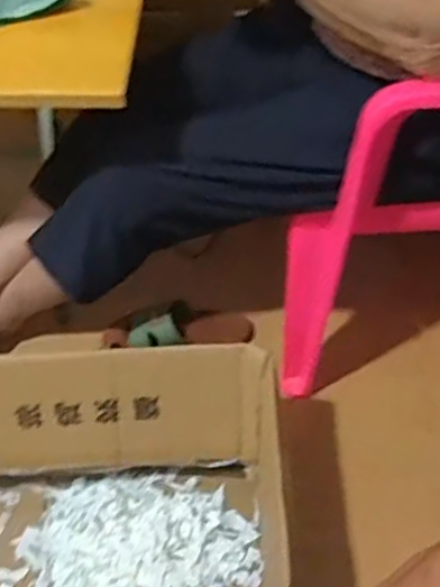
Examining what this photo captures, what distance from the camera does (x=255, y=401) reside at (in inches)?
33.54

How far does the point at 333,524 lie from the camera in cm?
92.8

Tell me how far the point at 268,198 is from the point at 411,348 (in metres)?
0.38

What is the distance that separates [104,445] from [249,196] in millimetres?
351

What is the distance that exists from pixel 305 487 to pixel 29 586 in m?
0.38

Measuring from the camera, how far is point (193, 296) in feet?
3.87

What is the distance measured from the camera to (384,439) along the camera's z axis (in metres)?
1.02

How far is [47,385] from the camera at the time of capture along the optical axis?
0.86 m

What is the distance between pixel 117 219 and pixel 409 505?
544 mm

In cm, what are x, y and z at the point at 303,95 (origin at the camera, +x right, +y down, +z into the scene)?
(9.2, -21.6, 83.2)

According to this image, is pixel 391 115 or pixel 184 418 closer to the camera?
pixel 391 115

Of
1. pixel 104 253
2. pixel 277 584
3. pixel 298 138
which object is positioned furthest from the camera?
pixel 104 253

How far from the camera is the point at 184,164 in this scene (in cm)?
84.2

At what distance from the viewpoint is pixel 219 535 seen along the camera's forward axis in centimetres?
89.4

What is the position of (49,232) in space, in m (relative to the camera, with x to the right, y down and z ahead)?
(-0.216, -0.075, 0.922)

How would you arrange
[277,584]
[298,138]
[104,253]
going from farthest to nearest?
[104,253] > [298,138] > [277,584]

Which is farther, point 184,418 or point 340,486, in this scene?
point 340,486

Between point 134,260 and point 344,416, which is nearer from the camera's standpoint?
point 134,260

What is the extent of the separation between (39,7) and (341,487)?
69.4cm

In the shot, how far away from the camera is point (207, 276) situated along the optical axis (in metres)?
1.17

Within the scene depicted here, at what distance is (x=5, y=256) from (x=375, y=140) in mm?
524

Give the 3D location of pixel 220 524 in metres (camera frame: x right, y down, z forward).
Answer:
(0.001, 0.299, 0.904)

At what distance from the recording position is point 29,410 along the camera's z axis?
2.850ft
